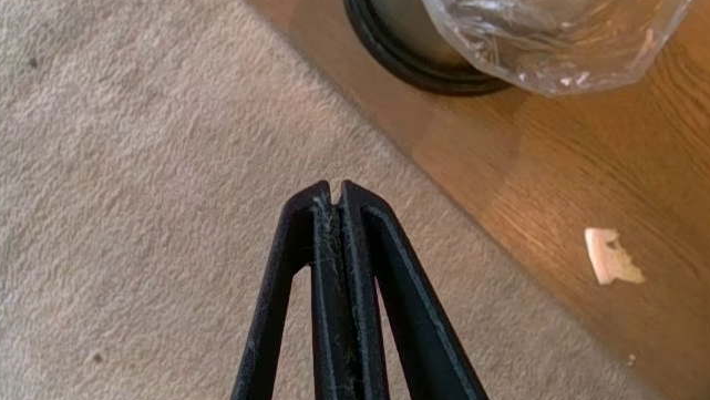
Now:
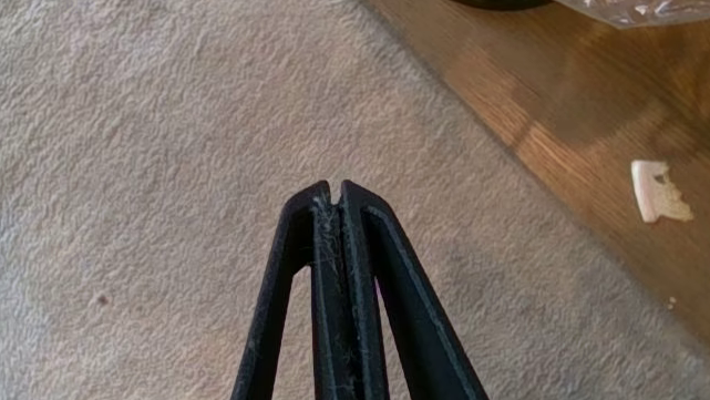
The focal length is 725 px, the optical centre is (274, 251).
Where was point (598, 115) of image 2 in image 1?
[552, 188]
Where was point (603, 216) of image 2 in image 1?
[562, 279]
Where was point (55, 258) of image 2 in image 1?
[55, 318]
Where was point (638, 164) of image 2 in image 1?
[591, 231]
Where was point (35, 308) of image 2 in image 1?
[34, 366]
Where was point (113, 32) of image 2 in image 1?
[115, 115]
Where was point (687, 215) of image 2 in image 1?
[639, 278]
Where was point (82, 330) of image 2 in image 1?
[77, 387]
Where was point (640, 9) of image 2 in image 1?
[565, 81]
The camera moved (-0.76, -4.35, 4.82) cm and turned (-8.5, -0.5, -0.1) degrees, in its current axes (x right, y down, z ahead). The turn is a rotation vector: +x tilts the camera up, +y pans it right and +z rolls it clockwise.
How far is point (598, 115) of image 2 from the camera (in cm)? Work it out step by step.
Match in image 1: (552, 188)
Lens distortion: small
With the camera's turn undone = (552, 188) rotated by (8.5, 0.5, 0.1) degrees = (566, 77)
Disparity in y = 77 - 115 = -38 px
Pixels from centre = 77 - 251 = -174 px
Depth = (focal length * move down - pixels from centre * move ahead) / disparity = (725 * (-4.35) - (-174) * 4.82) / (-38) = (-3153.75 - (-838.68)) / (-38) = -2315.07 / (-38) = 60.9 cm
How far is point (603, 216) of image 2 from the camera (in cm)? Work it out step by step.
Match in image 1: (562, 279)
Lens distortion: small
With the camera's turn undone = (562, 279) rotated by (8.5, 0.5, 0.1) degrees = (571, 172)
Disparity in y = 172 - 216 = -44 px
Pixels from centre = 172 - 251 = -79 px
Depth = (focal length * move down - pixels from centre * move ahead) / disparity = (725 * (-4.35) - (-79) * 4.82) / (-44) = (-3153.75 - (-380.78)) / (-44) = -2772.97 / (-44) = 63.0 cm
